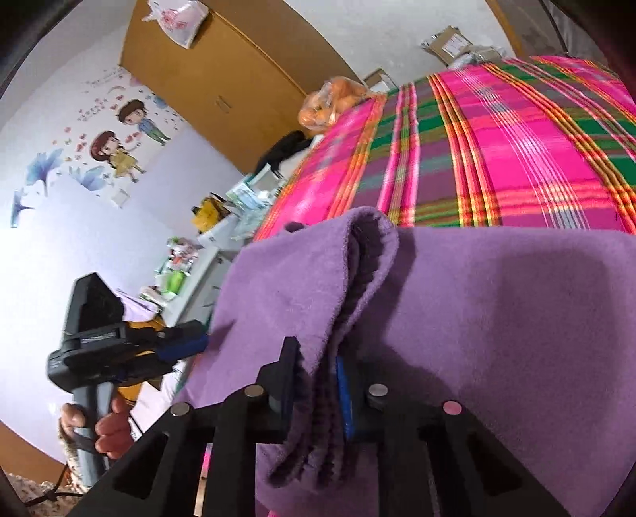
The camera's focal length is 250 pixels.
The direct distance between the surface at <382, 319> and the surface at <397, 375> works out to 1.3 inches.
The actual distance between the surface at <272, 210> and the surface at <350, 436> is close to 14.6 inches.
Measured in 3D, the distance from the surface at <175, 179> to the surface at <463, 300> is 62.0 inches.
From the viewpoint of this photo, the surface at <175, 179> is 48.0 inches away.
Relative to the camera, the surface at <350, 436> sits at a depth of 2.5 inches.
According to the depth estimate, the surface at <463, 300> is 4.1 inches from the camera.
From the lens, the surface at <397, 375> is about 4.1 inches away.
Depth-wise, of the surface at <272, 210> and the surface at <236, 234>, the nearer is the surface at <272, 210>.
